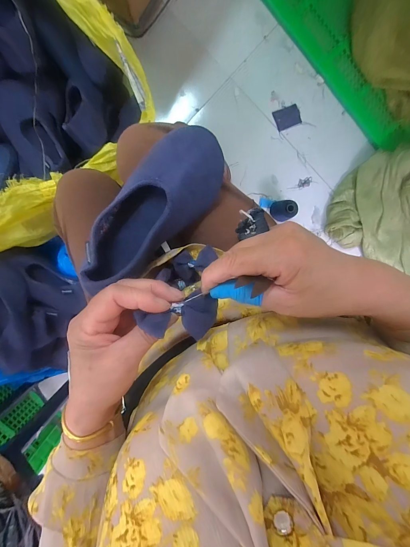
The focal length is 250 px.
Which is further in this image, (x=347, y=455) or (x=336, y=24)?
(x=336, y=24)

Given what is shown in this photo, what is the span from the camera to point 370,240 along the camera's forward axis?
797 mm

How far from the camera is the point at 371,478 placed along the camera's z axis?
5.49 inches

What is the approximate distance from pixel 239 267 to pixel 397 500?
0.155m

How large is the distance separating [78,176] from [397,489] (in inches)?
18.98

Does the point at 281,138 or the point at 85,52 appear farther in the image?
the point at 281,138

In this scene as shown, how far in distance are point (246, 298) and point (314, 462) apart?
114 mm

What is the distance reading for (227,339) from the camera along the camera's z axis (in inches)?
9.28

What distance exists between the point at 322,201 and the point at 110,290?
813 mm

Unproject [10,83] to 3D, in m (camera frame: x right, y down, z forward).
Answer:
(-0.417, -0.407, 0.530)

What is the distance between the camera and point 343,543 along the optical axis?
0.120m

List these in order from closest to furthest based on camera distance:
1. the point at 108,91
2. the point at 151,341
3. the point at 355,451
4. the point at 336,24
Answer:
the point at 355,451 → the point at 151,341 → the point at 108,91 → the point at 336,24

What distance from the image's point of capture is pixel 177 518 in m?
0.145

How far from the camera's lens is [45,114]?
568 millimetres

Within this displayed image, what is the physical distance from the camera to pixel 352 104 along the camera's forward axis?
2.625 feet

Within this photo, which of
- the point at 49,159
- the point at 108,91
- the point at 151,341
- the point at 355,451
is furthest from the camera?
the point at 108,91

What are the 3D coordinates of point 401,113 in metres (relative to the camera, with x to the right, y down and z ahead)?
(0.594, -0.482, 0.747)

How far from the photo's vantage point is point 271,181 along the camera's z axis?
787 mm

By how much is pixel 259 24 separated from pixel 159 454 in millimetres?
1071

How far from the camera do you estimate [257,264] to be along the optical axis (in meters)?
0.178

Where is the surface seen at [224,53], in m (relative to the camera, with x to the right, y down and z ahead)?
(0.060, -0.680, 0.763)

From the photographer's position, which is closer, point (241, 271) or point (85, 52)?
point (241, 271)

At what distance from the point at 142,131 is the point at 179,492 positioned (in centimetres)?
39.4
